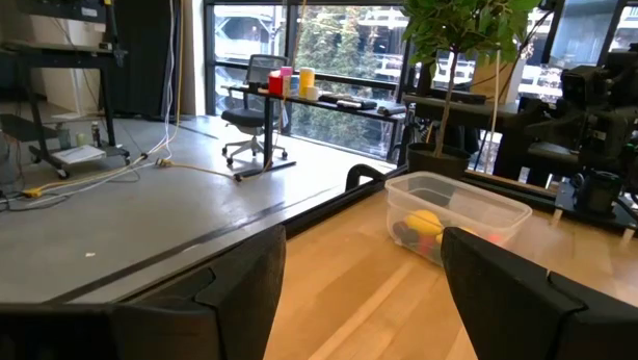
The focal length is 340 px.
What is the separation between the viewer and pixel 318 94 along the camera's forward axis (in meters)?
2.316

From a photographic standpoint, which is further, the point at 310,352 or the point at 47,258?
the point at 47,258

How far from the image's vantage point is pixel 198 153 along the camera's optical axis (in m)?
3.441

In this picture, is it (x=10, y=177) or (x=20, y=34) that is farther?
(x=20, y=34)

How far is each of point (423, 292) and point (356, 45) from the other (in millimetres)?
3406

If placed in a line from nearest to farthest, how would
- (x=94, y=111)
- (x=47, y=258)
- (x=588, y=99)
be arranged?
(x=588, y=99), (x=47, y=258), (x=94, y=111)

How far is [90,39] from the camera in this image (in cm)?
280.6

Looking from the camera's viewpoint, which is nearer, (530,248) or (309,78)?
(530,248)

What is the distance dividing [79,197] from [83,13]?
1.353 m

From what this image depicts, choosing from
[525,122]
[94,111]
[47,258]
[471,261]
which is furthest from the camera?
[94,111]

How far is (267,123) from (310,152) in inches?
34.67

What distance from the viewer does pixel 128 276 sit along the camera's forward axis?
5.333 ft

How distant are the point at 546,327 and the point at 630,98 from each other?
65.5 centimetres

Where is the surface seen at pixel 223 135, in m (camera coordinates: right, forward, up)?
(-1.138, 4.067, 0.529)

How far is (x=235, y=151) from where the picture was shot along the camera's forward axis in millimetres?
3355

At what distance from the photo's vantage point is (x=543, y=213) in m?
0.655

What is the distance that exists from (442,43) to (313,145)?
3467mm

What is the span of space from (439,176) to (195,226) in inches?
74.47

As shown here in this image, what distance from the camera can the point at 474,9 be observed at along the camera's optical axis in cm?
49.9

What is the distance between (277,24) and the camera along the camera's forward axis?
12.773 feet

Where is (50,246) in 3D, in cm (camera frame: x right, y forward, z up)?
(-142.7, 180.4, -35.1)

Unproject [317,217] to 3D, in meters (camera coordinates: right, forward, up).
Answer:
(-0.002, 0.538, -0.061)

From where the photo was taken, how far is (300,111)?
387.3 centimetres
